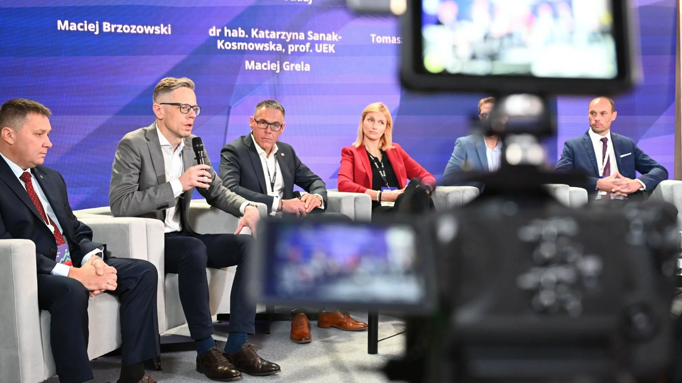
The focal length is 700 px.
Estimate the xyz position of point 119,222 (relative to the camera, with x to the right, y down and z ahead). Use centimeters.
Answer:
(-94, 13, 297)

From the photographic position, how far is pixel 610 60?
0.81 m

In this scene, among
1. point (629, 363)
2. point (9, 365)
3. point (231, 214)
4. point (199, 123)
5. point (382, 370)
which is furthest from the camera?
point (199, 123)

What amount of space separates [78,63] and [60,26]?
0.80 ft

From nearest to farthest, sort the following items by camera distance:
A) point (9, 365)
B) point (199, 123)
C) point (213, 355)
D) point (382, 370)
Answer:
point (382, 370), point (9, 365), point (213, 355), point (199, 123)

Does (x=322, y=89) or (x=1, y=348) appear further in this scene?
(x=322, y=89)

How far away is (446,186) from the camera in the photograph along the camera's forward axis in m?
4.64

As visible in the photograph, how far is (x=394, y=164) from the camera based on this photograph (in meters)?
4.59

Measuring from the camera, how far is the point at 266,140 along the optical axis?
3980 mm

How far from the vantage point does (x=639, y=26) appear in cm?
585

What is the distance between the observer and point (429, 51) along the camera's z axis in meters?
0.78

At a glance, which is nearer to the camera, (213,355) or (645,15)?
(213,355)

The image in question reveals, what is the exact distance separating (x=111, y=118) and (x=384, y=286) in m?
4.17

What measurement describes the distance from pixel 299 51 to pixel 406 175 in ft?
4.04

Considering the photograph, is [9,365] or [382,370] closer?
[382,370]

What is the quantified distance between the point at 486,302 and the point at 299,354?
284 cm

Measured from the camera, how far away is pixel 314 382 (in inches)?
116

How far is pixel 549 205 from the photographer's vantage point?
73cm

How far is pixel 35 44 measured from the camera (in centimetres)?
433

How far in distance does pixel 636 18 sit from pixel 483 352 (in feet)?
19.7

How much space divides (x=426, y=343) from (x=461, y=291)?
12 centimetres

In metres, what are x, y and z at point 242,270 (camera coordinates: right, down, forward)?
(-0.46, 0.36, 3.23)

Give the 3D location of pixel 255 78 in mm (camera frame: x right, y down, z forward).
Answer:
(-605, -803, 4963)
